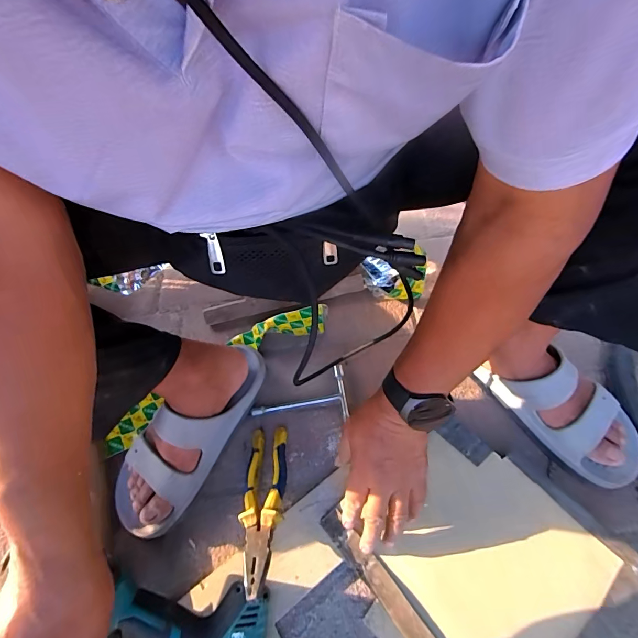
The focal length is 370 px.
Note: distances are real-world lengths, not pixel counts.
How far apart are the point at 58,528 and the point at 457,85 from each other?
0.351 m

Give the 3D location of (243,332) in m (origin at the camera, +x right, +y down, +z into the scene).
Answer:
(-0.129, 0.023, 0.623)

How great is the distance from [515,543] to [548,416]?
0.156 m

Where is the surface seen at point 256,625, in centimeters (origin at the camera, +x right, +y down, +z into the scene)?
(-6.4, 31.5, 37.6)

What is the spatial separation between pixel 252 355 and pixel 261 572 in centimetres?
27.1

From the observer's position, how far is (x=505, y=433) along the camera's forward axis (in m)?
0.500

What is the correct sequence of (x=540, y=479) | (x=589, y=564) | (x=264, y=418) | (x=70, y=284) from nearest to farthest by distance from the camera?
1. (x=70, y=284)
2. (x=589, y=564)
3. (x=540, y=479)
4. (x=264, y=418)

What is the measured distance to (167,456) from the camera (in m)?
0.456

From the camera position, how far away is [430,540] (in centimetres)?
42.2

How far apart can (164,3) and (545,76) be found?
0.170 m

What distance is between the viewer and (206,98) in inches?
6.83

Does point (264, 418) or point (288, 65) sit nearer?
point (288, 65)

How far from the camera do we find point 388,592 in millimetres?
399

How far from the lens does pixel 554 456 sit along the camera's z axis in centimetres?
48.6

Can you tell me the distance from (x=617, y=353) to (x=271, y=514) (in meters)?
0.528

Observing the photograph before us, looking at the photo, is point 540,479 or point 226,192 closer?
point 226,192

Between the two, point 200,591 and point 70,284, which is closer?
point 70,284

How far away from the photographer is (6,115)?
16.5cm

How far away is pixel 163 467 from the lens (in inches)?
17.87

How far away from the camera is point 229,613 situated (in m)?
0.378

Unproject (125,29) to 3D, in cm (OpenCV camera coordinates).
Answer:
(-8.0, -12.0, 15.2)

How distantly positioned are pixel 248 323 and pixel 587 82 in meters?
0.537

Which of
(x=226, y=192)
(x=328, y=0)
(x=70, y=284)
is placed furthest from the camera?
(x=70, y=284)
